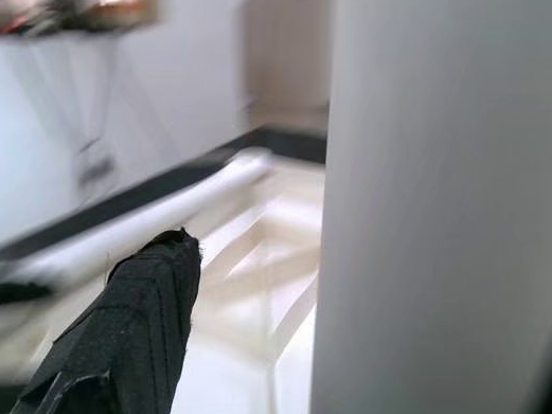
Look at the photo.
pixel (176,287) depth value: 8.6 centimeters
distance pixel (490,94) to pixel (250,202): 51.9 centimeters
pixel (490,94) observed depth: 3.4 centimeters
